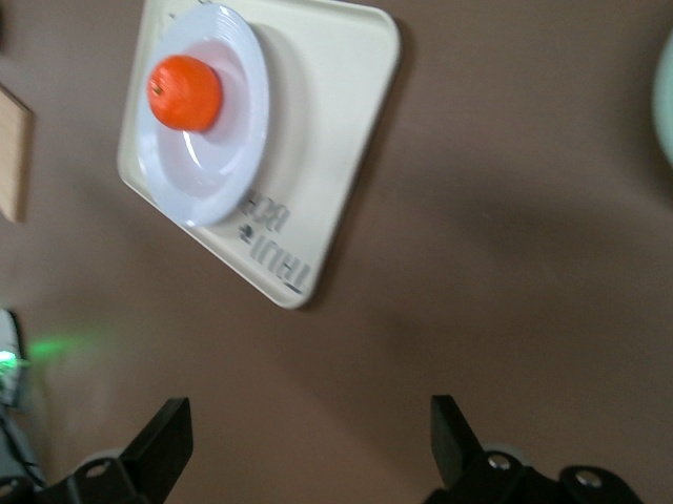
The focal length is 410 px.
From the camera, how far is the plate seen at 216,158? 17.7 in.
Is the separation between the surface at 474,46 and the camera under 23 in? Return a boolean. True
In terms of distance from the camera, does the orange seen at 185,92 exceed the surface at 35,209? Return a boolean. False
Range to the surface at 548,257? 10.2 in.
The surface at 596,380 — depth? 9.6 in.
